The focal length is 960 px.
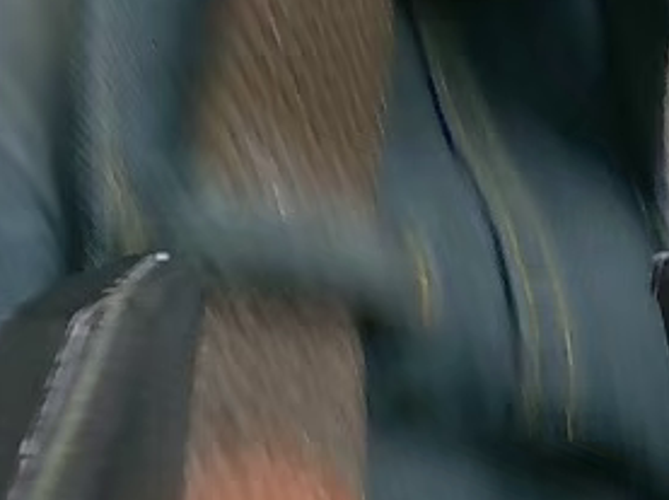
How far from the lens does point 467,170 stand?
0.20 meters

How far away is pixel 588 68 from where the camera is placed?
22.7 centimetres

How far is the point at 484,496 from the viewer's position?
0.18 m

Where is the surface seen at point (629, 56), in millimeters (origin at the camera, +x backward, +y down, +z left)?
(-225, -46, -70)

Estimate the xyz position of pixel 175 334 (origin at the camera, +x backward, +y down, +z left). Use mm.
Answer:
(-85, 7, 14)

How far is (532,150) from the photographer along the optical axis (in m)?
0.21

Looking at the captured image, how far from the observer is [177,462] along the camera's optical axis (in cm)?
8.5

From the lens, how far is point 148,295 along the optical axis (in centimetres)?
7.8

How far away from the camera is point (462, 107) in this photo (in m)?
0.21

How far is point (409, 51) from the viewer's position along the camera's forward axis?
212mm

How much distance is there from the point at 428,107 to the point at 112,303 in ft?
0.47

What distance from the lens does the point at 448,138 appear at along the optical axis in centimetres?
20.7

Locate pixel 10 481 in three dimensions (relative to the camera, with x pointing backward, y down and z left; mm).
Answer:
(-60, 14, 20)
